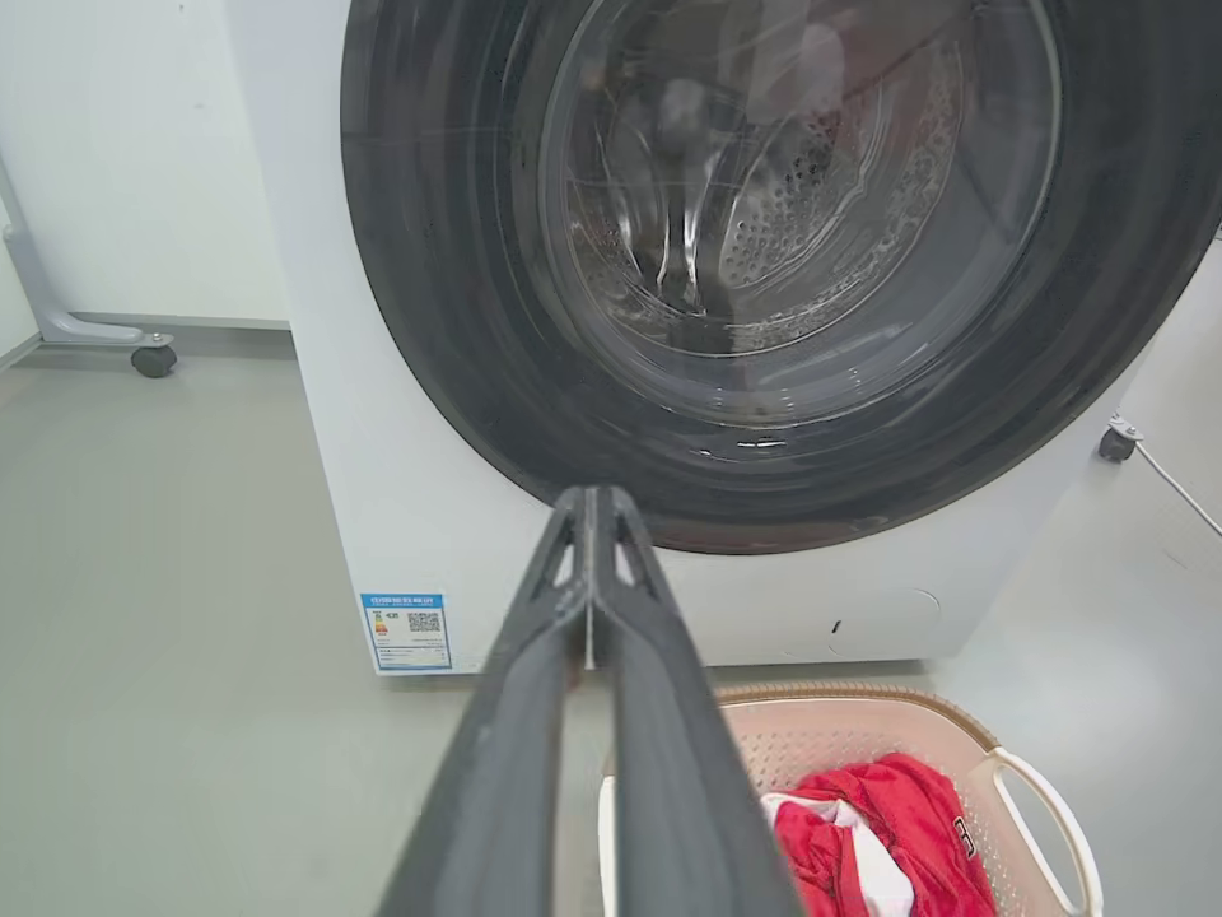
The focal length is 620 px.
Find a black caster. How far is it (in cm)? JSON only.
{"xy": [152, 358], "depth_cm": 112.5}
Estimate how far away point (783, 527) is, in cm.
46.1
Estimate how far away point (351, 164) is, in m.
0.31
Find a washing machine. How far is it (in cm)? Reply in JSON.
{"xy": [740, 256], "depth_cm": 41.6}
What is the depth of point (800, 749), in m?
0.49
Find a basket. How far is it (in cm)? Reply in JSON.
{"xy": [814, 727], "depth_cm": 49.2}
